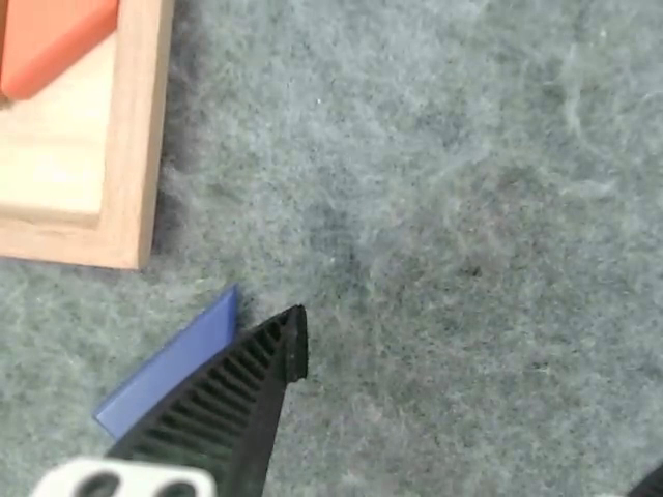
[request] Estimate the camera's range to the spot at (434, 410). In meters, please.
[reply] 0.139 meters
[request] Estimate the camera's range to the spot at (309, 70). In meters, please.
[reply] 0.132 meters
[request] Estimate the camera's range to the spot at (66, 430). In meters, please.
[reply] 0.132 meters
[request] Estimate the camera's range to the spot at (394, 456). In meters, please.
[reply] 0.138 meters
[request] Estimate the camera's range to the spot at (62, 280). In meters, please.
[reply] 0.130 meters
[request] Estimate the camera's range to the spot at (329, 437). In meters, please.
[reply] 0.137 meters
